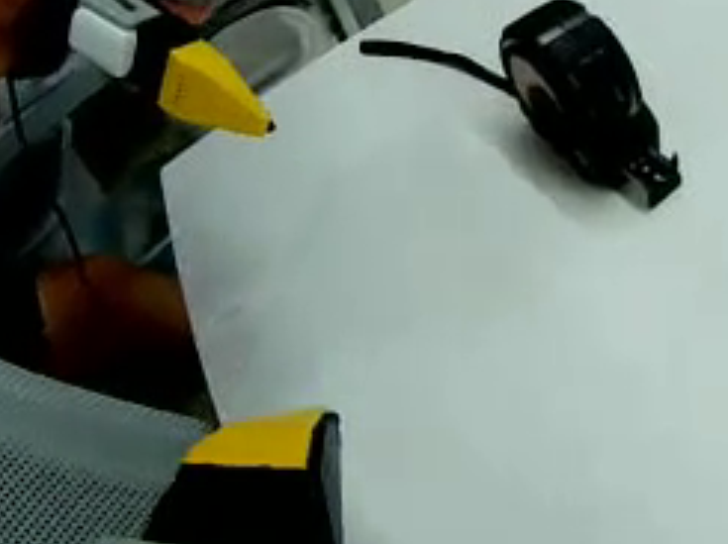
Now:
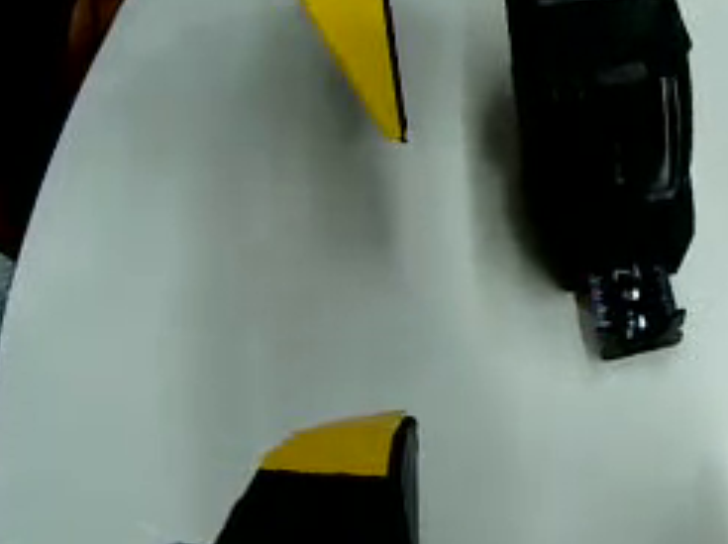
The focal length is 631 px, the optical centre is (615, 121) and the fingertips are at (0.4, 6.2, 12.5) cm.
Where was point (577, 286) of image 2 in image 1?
[617, 183]
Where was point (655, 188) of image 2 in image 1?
[630, 109]
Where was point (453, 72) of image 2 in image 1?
[471, 137]
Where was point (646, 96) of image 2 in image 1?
[610, 63]
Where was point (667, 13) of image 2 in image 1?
[600, 25]
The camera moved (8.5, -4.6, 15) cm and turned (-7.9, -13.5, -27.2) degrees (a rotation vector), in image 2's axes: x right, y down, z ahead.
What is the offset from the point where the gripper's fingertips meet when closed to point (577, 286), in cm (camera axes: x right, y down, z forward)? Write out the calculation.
Same point in image 1: (617, 183)
Lens distortion: small
With the camera's turn undone = (617, 183) rotated by (7.9, 13.5, 27.2) degrees = (754, 128)
Parallax in x = 754 - 577 = 177 px
Pixels from centre = 754 - 615 = 139 px
Depth = (focal length × move right - pixels from centre × move ahead) / parallax = (631 × 8.5 - 139 × 15) / 177 = (5363.5 - 2085) / 177 = 3278.5 / 177 = 18.5 cm
Right of the camera ≈ -1.1 cm
Down from the camera ≈ 5.0 cm
From the fingertips = (right, down, depth) - fingertips = (-1.1, 5.0, 18.5) - (0.4, 6.2, 12.5) = (-1.5, -1.2, 6.0) cm
Between the fingers? no
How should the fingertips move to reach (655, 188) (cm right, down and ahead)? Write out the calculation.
Same point in image 1: (630, 109)
Lens distortion: small
With the camera's turn undone = (630, 109) rotated by (7.9, 13.5, 27.2) degrees = (803, 67)
Parallax in x = 803 - 655 = 148 px
Pixels from centre = 803 - 615 = 188 px
Depth = (focal length × move right - pixels from centre × move ahead) / parallax = (631 × 8.5 - 188 × 15) / 148 = (5363.5 - 2820) / 148 = 2543.5 / 148 = 17.2 cm
Right of the camera = (x - centre x) × depth / focal length = (655 - 615) × 17.2 / 631 = 1.1 cm
Down from the camera = (y - centre y) × depth / focal length = (188 - 121) × 17.2 / 631 = 1.8 cm
From the fingertips = (right, down, depth) - fingertips = (1.1, 1.8, 17.2) - (0.4, 6.2, 12.5) = (0.7, -4.4, 4.7) cm
Between the fingers? no
